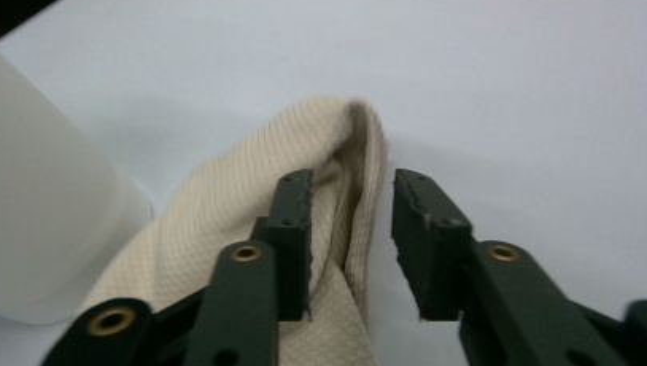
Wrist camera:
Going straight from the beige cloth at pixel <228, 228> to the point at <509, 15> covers 23.3 centimeters.
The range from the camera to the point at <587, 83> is 18.6 centimeters.
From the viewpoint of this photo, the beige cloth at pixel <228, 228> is 15.8 centimeters away.
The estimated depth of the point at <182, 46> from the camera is 30.4 centimeters.
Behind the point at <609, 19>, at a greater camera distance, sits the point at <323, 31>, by 6.0 centimeters.
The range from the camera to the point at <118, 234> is 17.2 centimeters.
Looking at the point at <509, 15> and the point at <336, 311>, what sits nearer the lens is the point at <336, 311>.
